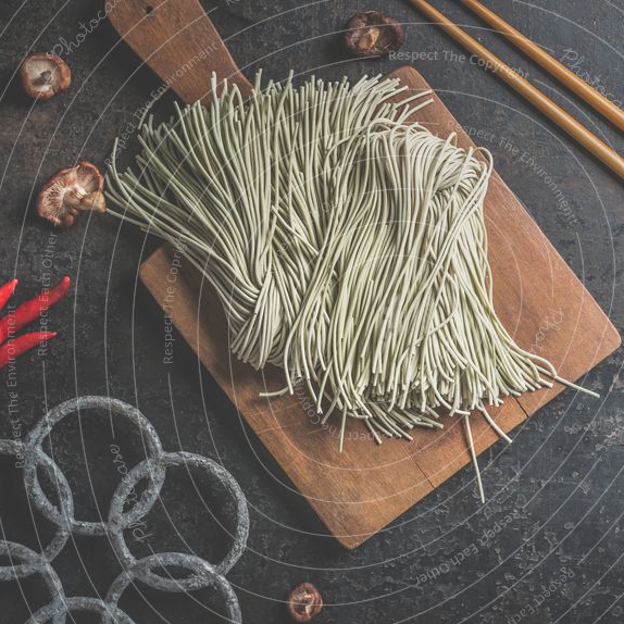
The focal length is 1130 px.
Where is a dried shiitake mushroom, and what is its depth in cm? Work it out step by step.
Location: (72, 195)
Opposite edges: (38, 214), (101, 175)
Apparent size = √((101 − 38)² + (214 − 175)²) = 74 px
Physical size ≈ 3.7 cm
Distance = focal length × physical size / apparent size = 1130 × 3.7 / 74 = 56.5 cm
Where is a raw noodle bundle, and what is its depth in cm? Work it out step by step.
Location: (338, 248)
Opposite edges: (178, 108), (511, 395)
Apparent size = √((511 − 178)² + (395 − 108)²) = 440 px
Physical size ≈ 21.3 cm
Distance = focal length × physical size / apparent size = 1130 × 21.3 / 440 = 54.7 cm
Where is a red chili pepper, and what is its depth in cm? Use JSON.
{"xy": [26, 313], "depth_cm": 56.4}
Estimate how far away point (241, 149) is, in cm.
54.8
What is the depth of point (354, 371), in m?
0.55
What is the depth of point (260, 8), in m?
0.59
